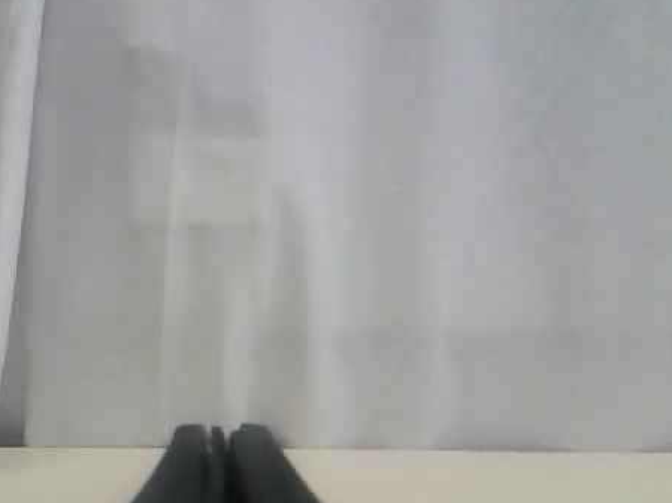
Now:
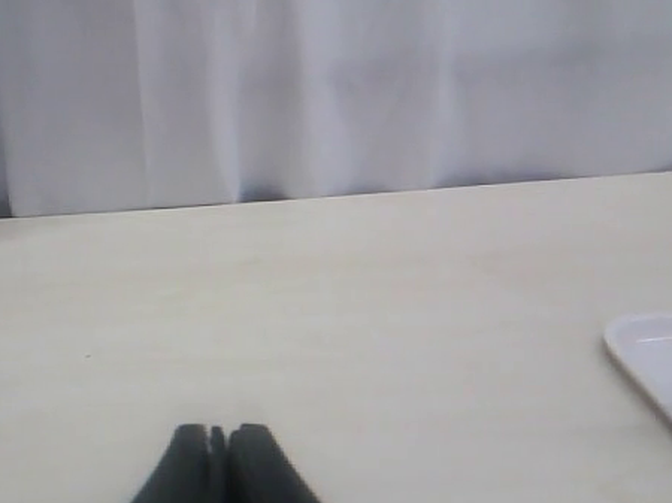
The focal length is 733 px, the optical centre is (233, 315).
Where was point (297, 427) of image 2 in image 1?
out of view
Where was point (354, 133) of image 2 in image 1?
[356, 392]
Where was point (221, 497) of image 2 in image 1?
on the gripper
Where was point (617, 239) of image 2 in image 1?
out of view
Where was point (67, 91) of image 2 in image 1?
[96, 337]
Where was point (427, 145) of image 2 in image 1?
[424, 409]
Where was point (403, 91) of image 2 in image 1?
[402, 360]
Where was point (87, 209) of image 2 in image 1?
[97, 443]
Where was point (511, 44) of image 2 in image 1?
[500, 327]
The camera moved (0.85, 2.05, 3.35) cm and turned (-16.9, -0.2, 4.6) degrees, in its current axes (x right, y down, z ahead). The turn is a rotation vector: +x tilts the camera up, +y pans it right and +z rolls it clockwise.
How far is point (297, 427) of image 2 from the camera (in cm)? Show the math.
Same point in image 1: out of view, so can't triangulate
Depth by eye: about 42.5 cm
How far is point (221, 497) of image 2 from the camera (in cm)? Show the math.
Same point in image 1: it moves with the camera, so can't triangulate
Depth by eye: about 10.0 cm
